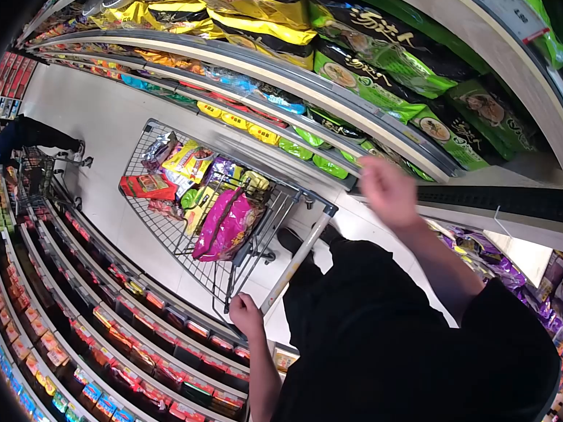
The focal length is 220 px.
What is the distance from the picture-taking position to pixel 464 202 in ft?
1.090

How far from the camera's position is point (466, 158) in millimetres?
311

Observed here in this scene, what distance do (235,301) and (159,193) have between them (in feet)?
1.883

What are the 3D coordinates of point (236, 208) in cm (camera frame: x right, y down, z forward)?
(-13.6, -0.8, 66.7)

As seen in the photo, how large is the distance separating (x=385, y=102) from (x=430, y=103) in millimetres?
78

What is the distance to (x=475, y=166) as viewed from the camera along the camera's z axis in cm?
31.2

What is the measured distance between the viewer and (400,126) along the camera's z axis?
1.166 ft

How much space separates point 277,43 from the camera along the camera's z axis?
10.85 inches

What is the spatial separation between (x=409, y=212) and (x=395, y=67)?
232mm

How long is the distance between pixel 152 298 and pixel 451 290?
70.40 inches

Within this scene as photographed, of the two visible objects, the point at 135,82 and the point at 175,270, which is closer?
the point at 135,82

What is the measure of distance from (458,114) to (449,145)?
0.307 feet

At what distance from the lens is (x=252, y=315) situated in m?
0.566

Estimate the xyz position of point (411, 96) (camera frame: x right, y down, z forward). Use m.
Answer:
(0.186, -0.173, 0.258)

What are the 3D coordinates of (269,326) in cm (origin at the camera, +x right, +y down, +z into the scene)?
(-11.1, 86.5, 152.0)

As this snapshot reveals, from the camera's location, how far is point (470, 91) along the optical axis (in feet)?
0.591

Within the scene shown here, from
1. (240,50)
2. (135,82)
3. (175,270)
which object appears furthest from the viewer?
(175,270)

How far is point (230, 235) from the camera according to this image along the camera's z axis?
690 mm

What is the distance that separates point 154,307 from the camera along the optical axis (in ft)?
4.459

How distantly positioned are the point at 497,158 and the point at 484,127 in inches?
2.94

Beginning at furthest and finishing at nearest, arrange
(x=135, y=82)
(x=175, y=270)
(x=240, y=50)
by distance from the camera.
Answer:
1. (x=175, y=270)
2. (x=135, y=82)
3. (x=240, y=50)
